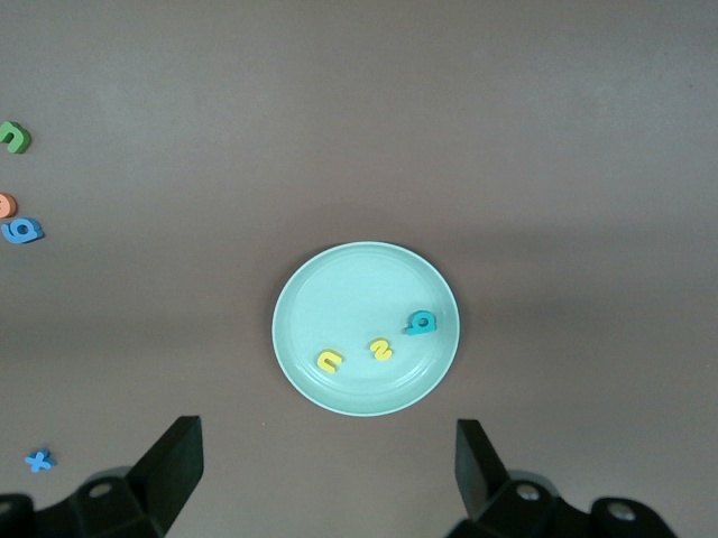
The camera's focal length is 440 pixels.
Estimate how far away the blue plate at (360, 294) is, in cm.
46.6
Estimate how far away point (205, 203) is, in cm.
44.7
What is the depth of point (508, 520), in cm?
9.5
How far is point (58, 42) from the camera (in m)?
0.407
